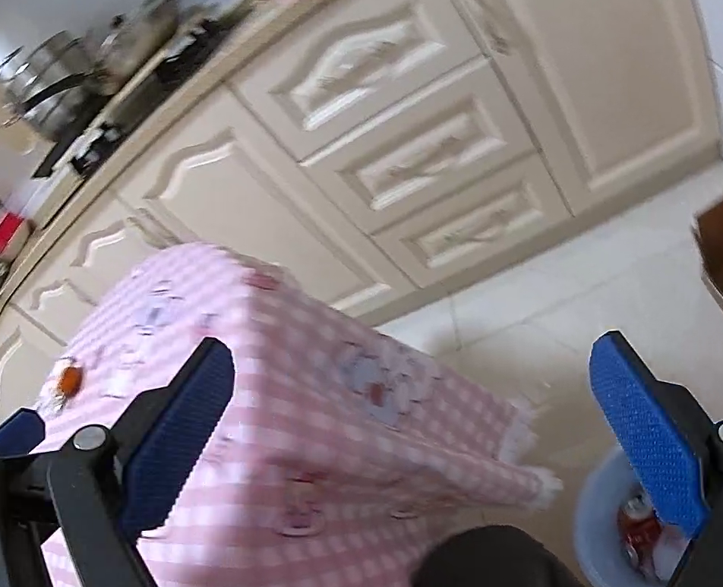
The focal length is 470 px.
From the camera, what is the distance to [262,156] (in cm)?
85.7

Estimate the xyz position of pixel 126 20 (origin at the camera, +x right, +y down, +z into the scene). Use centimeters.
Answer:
(-57.4, -59.8, 85.9)

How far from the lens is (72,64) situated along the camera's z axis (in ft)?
3.303

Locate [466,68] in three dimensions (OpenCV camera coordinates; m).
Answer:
(0.174, -0.375, 0.709)

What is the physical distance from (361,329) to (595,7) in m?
0.660

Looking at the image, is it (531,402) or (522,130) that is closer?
(522,130)

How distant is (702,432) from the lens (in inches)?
2.73

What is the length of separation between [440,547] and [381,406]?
6.07 inches

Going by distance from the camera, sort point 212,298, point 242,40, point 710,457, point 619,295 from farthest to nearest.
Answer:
point 619,295, point 242,40, point 212,298, point 710,457

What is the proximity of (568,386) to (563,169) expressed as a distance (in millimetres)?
442

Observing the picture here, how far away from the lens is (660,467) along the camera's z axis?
75 millimetres

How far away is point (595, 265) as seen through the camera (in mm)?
959

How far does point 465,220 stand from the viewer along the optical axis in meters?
0.972

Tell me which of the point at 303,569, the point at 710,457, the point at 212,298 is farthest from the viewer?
the point at 212,298

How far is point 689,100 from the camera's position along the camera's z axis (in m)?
0.714

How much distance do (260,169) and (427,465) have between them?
71.3cm

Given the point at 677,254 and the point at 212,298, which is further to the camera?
the point at 677,254

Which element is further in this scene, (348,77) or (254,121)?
(254,121)

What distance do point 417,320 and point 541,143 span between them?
1.860 feet

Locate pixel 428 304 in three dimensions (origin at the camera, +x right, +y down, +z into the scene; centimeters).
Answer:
(17.0, 2.8, 118.9)

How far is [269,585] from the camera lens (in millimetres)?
219

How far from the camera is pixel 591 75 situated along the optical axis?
699 millimetres

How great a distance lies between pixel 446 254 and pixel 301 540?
2.847 ft
